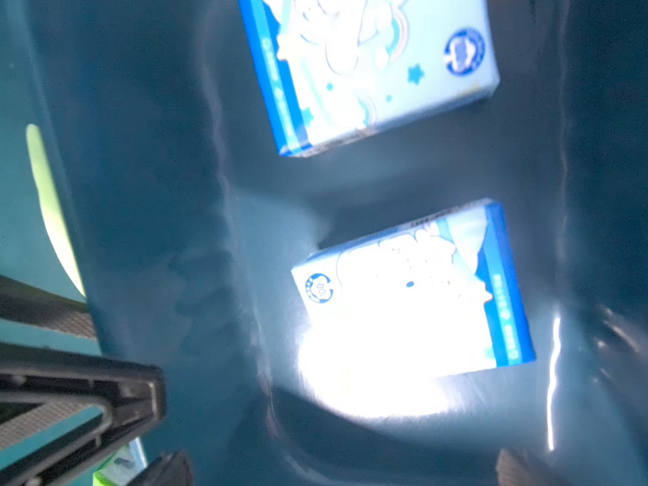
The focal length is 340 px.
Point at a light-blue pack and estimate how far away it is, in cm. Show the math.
Position in the image: (359, 64)
Endpoints: (258, 79), (490, 35)
Size in the image = √((490 - 258)² + (79 - 35)²) = 236 px
Physical size ≈ 7.2 cm
Depth = focal length × physical size / size in the image = 340 × 7.2 / 236 = 10.4 cm
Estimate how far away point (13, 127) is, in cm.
18.1
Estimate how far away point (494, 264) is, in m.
0.109
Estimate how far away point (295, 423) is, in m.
0.179
